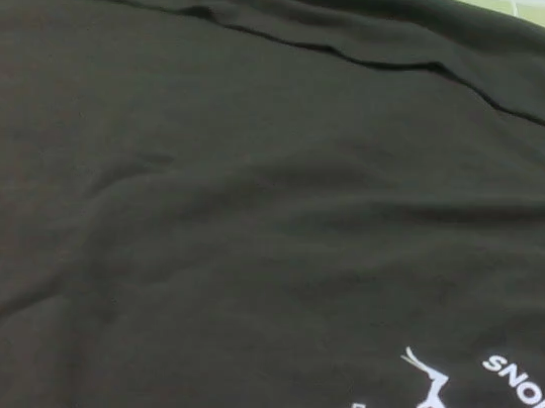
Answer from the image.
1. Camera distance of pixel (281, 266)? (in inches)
14.1 in
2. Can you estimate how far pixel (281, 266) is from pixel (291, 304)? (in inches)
0.9 in
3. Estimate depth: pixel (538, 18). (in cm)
59.7 cm
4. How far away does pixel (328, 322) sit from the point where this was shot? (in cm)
33.4 cm
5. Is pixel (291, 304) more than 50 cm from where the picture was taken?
no
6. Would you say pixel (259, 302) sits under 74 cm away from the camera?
yes
